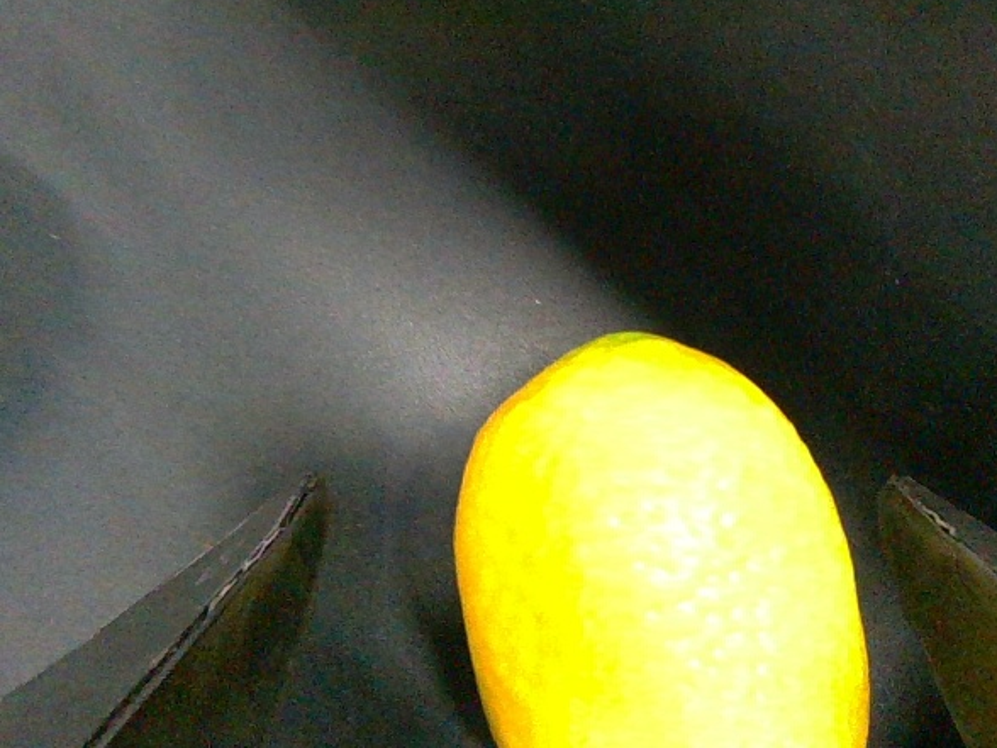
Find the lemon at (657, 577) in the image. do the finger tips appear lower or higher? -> Higher.
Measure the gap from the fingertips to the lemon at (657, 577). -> 24 millimetres.
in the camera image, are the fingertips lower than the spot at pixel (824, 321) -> Yes.
